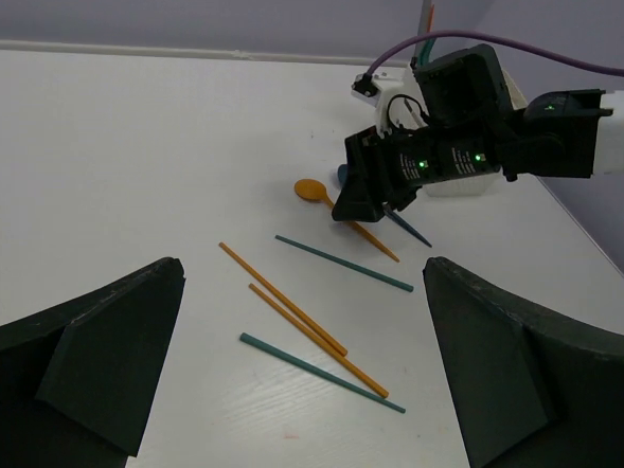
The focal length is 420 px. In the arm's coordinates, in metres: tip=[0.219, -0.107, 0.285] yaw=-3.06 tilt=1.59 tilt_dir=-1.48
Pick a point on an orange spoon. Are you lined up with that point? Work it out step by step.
Orange spoon: at (309, 190)
Where the gripper would land if lowered straight down: (205, 437)
Error right in the picture ~ 0.087 m
Error up in the picture ~ 0.312 m
Picture right, in the arm's axes = (cos(yaw), sin(yaw)) = (cos(-3.06), sin(-3.06)) = (-0.997, -0.082)
Picture up, in the arm's axes = (-sin(yaw), cos(yaw)) = (0.082, -0.997)
Move = error right * picture right + error up * picture up = 0.087 * (-0.997, -0.082) + 0.312 * (0.082, -0.997) = (-0.061, -0.318) m
Goal = tip + move = (0.219, -0.107) + (-0.061, -0.318) = (0.158, -0.425) m
Distance to move = sqrt((-0.061)**2 + (-0.318)**2) = 0.324 m
Lined up (within 0.02 m)? 0.324 >= 0.02, so no
